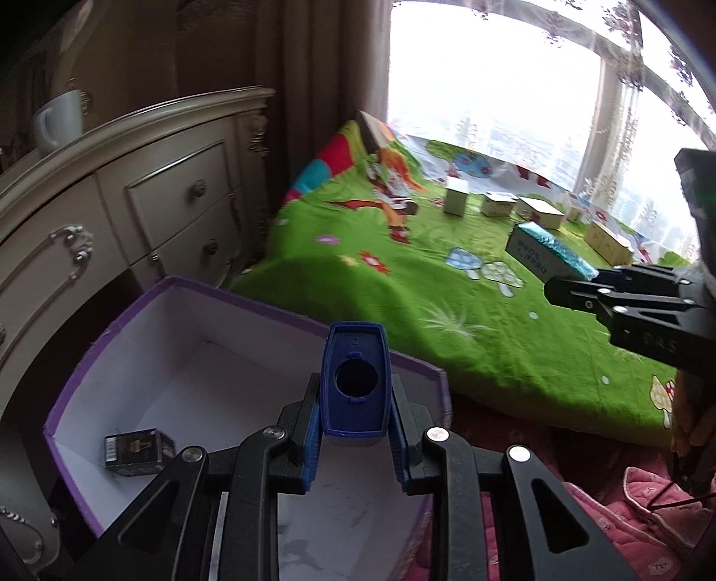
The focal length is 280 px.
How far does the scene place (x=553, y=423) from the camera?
183 millimetres

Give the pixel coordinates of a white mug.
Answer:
(58, 121)

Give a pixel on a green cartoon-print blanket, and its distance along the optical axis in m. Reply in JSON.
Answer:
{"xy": [402, 290], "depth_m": 0.248}

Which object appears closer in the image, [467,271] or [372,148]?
[467,271]

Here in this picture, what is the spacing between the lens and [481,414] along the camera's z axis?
8.77 inches

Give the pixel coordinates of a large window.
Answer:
[493, 89]

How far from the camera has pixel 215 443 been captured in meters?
0.242

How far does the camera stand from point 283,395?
28.9 centimetres

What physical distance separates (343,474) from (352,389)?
17.9 cm

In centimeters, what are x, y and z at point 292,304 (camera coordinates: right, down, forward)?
(-5.3, -0.3, 23.8)

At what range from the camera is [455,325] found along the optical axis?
230 mm

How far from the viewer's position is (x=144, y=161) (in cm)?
24.6

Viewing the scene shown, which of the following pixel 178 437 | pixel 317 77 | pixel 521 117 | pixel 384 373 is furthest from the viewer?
pixel 521 117

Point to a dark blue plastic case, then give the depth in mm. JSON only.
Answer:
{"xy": [354, 385], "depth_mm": 106}

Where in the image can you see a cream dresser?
(112, 188)

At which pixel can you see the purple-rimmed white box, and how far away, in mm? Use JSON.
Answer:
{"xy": [188, 357], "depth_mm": 310}

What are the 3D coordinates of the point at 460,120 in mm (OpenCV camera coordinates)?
(281, -490, 558)

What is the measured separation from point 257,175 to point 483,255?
450 millimetres

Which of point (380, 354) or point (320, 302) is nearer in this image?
point (380, 354)

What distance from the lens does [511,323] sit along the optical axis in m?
0.235

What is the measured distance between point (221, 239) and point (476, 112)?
68.1 centimetres

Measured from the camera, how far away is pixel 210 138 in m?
0.344

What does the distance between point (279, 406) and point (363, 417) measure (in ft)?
0.723
